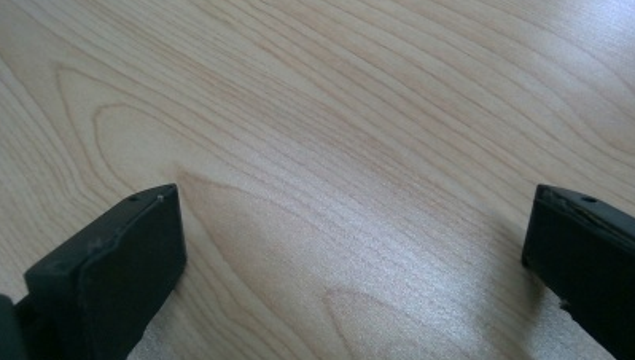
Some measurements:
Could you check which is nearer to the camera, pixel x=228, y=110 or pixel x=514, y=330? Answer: pixel x=514, y=330
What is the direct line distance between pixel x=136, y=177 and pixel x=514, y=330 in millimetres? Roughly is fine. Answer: 117 mm
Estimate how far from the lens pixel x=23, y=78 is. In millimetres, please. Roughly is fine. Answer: 128 mm
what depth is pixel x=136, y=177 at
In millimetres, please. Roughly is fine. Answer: 109 mm
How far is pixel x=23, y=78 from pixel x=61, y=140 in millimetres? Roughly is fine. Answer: 36 mm
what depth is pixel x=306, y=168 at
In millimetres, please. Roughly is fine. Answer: 109 mm
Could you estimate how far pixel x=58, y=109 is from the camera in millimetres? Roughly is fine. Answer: 121 mm
